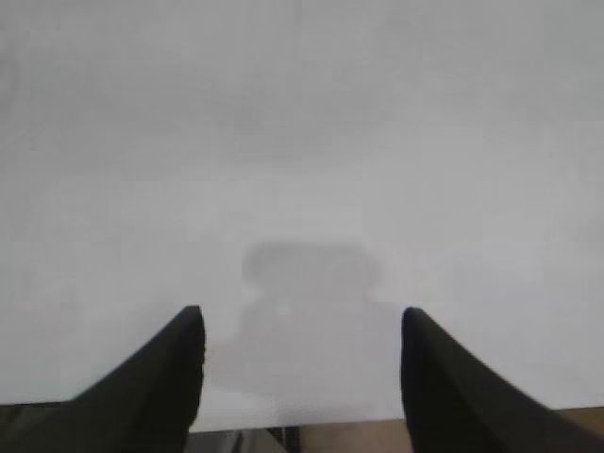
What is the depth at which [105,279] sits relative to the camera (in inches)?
11.23

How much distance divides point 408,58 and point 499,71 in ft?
0.183

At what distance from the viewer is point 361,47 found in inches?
11.80

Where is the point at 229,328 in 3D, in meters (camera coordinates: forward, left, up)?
(0.281, 0.044, -0.065)

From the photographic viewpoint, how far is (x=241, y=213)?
0.947 feet

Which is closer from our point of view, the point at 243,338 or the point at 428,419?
the point at 428,419

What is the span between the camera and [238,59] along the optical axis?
300 mm

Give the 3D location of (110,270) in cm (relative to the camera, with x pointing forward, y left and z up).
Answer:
(28.6, 11.4, -3.2)

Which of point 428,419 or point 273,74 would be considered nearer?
point 428,419

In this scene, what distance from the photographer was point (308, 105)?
0.296 metres

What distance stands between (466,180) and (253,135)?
13.1 centimetres

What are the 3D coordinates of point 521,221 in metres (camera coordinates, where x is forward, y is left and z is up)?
(0.285, -0.127, -0.003)

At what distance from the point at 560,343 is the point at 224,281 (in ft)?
0.638

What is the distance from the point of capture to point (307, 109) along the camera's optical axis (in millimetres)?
296

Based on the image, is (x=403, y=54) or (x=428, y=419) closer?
(x=428, y=419)

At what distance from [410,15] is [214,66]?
0.125 m

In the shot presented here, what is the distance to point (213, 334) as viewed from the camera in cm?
28.0

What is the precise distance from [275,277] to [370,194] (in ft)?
0.247

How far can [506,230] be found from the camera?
285 mm

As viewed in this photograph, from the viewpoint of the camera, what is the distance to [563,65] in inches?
11.69

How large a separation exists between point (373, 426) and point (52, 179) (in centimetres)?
23.6
